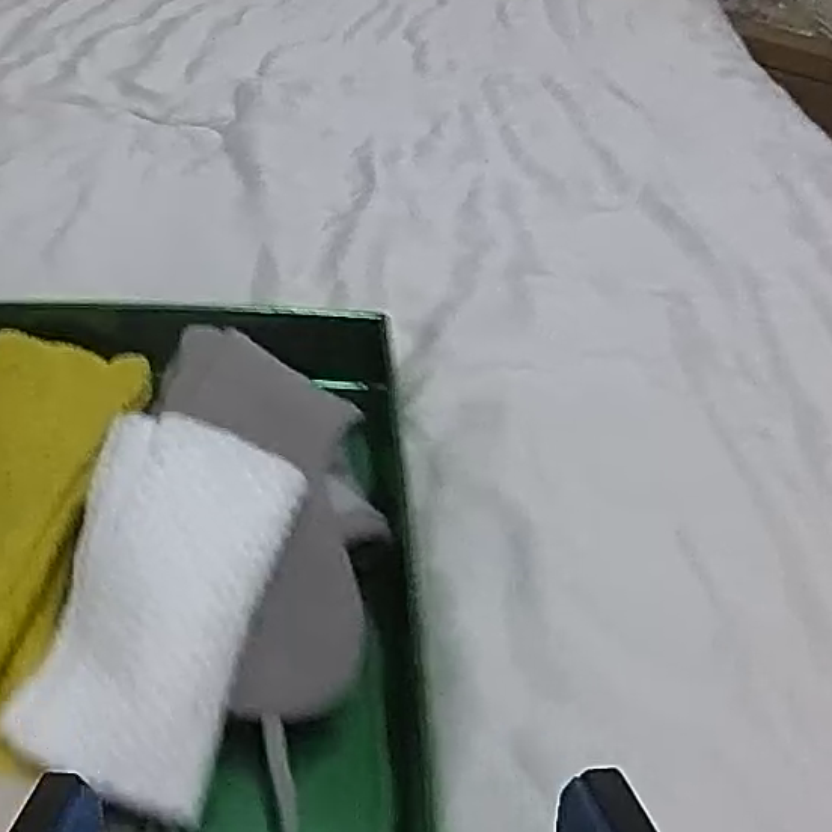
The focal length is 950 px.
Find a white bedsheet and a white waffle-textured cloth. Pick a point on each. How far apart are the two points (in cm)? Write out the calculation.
White bedsheet: pixel (770, 535), depth ≈ 30.7 cm
White waffle-textured cloth: pixel (184, 522), depth ≈ 23.7 cm
Offset across the image ≈ 19.0 cm
Depth offset = 30.7 - 23.7 = 7.0 cm
Total distance = sqrt(offset across the image^2 + depth offset^2) = sqrt(19.0^2 + 7.0^2) = 20.2 cm
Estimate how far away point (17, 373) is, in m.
0.284
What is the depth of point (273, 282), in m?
0.369
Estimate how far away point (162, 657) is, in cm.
22.1
